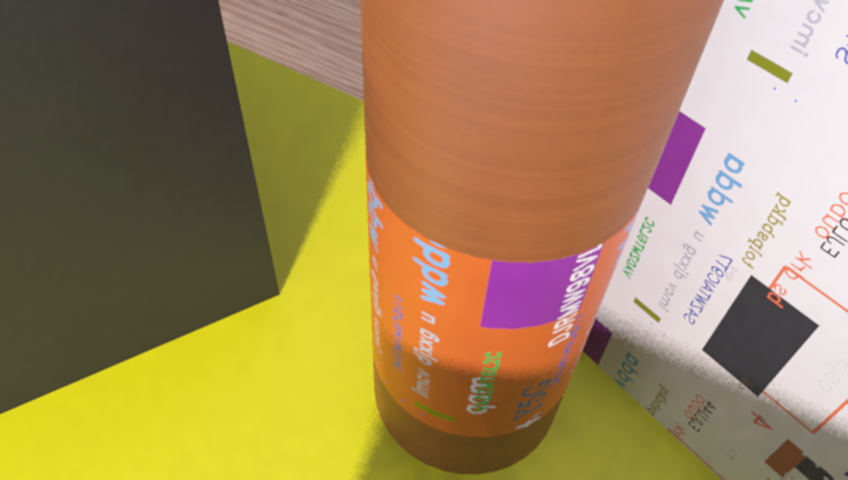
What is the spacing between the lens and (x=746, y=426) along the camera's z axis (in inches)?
11.39

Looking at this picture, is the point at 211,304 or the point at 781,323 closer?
the point at 781,323

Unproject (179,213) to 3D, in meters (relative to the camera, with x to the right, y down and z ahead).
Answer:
(-0.101, -0.011, 0.298)

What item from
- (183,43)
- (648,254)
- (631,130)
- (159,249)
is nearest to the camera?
(631,130)

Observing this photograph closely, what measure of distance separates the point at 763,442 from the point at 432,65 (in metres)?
0.22

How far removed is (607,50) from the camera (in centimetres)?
14.5

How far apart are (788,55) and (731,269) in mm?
83

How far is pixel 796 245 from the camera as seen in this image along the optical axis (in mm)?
228

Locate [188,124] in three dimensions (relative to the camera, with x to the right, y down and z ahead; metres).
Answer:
(-0.088, -0.043, 0.269)

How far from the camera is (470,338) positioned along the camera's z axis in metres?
0.23

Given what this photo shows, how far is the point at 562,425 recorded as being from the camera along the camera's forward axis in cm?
33.5

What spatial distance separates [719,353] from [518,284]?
4.72 inches

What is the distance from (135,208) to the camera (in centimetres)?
28.5

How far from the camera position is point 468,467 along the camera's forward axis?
0.31 metres

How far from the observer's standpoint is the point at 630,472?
0.32 m

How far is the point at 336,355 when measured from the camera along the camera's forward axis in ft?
1.16

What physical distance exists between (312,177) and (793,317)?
27.3 centimetres

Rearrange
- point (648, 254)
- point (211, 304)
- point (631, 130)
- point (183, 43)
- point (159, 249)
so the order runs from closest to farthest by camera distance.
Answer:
point (631, 130), point (183, 43), point (648, 254), point (159, 249), point (211, 304)

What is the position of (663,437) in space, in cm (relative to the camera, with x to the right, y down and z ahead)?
(11.1, 9.1, 33.3)

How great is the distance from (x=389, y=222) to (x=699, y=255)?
0.401 ft

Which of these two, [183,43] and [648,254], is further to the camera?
[648,254]

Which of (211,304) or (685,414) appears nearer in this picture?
(685,414)
